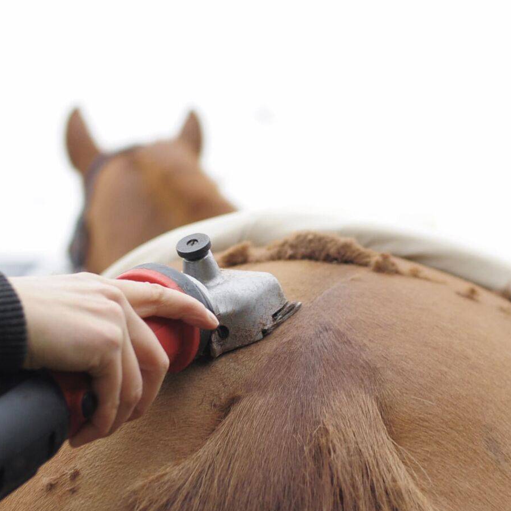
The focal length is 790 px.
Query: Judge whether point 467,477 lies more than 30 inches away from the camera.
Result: no
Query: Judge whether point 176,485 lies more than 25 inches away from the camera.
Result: no
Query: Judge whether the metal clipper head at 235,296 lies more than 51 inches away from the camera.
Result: no
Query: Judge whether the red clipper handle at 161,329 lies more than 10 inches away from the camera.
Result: yes
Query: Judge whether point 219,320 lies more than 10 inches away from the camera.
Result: yes
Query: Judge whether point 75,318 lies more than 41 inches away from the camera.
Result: no
